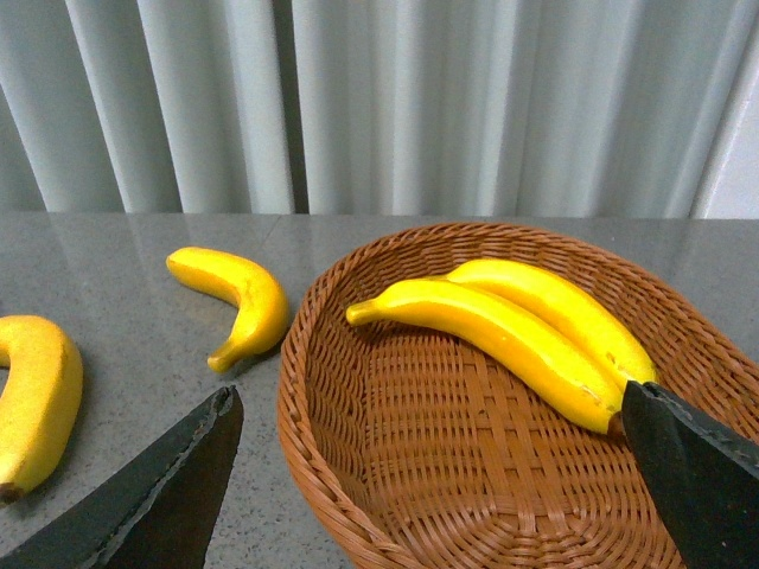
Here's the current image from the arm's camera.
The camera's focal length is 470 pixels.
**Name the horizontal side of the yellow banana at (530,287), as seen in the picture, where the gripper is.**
left

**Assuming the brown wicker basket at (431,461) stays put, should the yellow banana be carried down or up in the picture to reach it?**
down

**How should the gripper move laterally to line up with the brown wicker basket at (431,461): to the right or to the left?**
right

